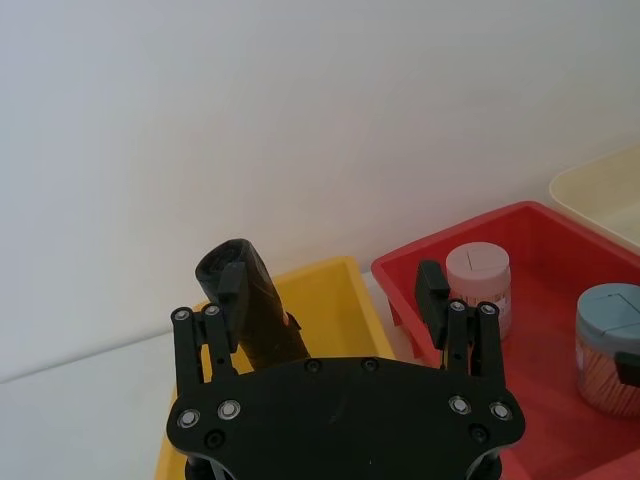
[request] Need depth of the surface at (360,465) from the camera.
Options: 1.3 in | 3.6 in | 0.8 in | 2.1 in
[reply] 3.6 in
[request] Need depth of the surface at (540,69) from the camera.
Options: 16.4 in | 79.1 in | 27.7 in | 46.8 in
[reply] 16.4 in
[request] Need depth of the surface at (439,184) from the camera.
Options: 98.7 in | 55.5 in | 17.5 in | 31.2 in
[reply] 17.5 in
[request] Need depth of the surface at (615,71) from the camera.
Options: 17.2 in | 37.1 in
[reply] 17.2 in
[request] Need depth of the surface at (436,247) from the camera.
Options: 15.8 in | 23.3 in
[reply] 15.8 in
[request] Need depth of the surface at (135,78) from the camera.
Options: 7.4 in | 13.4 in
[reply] 13.4 in
